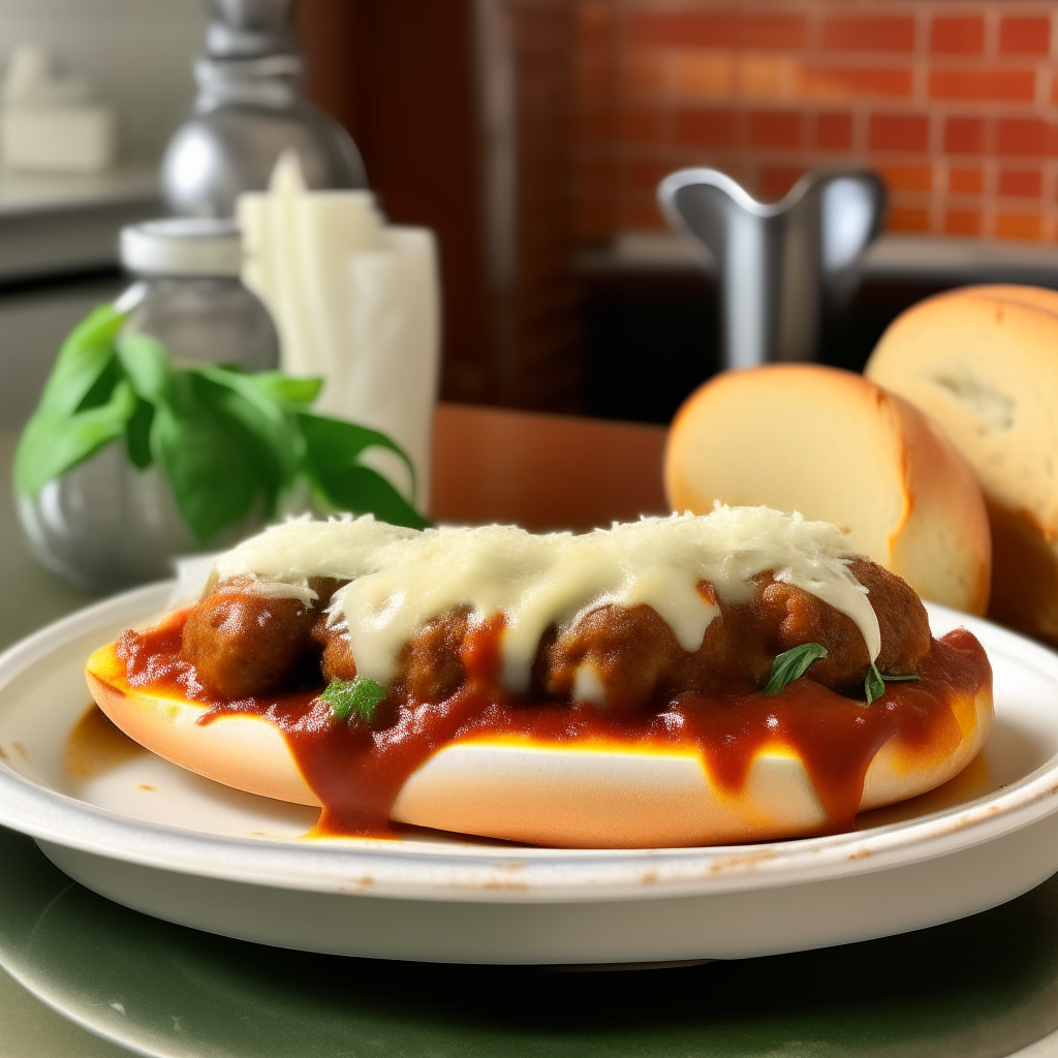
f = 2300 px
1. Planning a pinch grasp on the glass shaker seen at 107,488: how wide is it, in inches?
3.0 in
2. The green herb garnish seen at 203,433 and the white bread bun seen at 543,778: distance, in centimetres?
24.4 cm
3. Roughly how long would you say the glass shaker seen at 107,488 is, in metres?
0.129 m
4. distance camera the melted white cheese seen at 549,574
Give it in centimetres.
53.3 cm
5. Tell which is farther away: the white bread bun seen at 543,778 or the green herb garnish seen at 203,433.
The green herb garnish
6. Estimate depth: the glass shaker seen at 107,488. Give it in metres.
0.732 m
